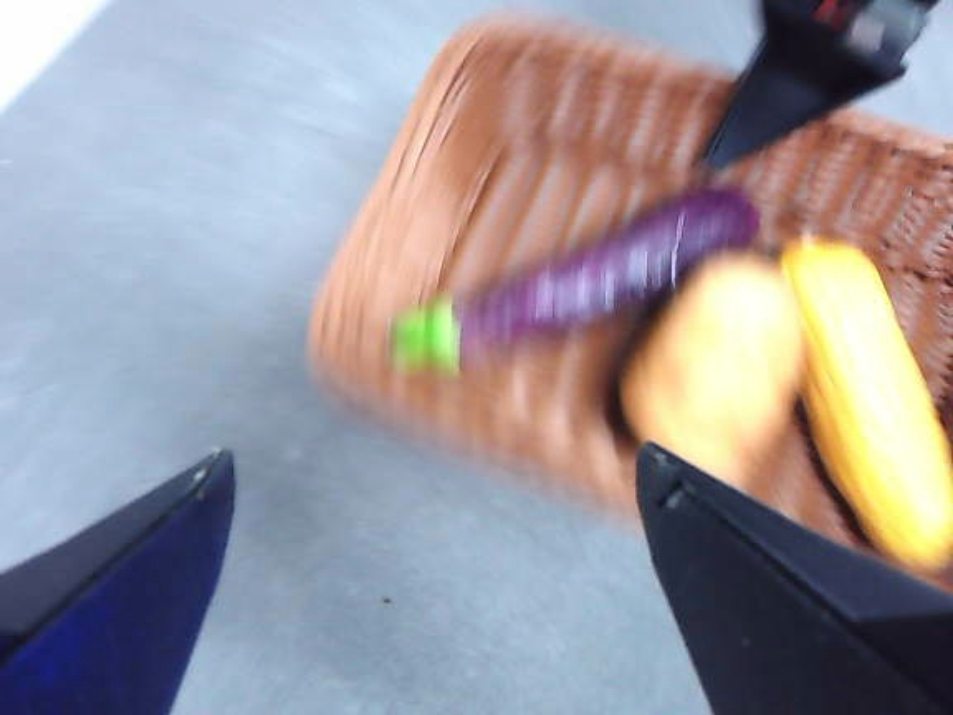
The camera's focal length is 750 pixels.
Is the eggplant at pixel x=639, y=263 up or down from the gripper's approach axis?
down
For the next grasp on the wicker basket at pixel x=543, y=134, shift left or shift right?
right
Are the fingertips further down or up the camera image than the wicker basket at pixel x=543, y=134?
down
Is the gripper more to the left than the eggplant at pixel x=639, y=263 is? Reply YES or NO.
YES
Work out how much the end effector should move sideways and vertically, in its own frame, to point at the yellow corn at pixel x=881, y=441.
right by 17.7 centimetres, down by 7.9 centimetres
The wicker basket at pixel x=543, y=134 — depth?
approx. 40.0 centimetres
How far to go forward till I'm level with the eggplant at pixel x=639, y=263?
approx. 21.8 centimetres
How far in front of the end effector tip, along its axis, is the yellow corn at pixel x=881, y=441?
approx. 14.9 centimetres
